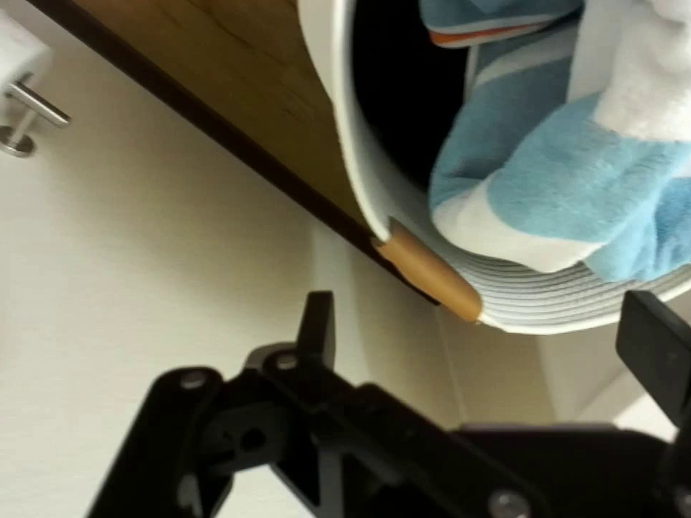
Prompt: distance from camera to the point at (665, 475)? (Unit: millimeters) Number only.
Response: 73

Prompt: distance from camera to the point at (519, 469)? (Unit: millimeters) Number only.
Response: 85

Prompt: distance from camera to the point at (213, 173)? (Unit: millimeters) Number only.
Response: 1068

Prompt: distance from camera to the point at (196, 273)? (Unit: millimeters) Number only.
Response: 825

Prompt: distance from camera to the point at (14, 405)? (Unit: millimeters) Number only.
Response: 510

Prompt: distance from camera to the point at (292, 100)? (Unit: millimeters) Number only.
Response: 1201

